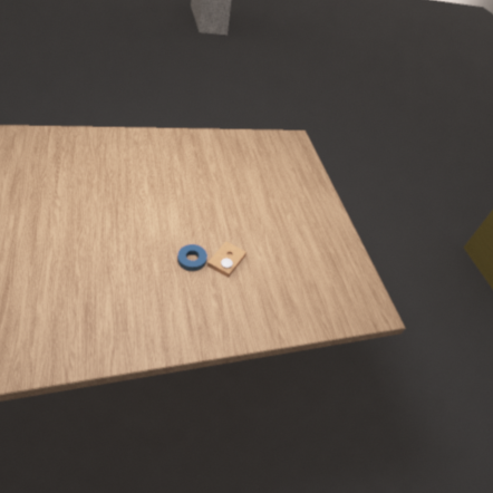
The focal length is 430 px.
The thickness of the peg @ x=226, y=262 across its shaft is 2.7 cm.
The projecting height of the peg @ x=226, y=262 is 0.8 cm.
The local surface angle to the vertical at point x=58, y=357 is 90 deg.
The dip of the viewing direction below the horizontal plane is 49 deg.
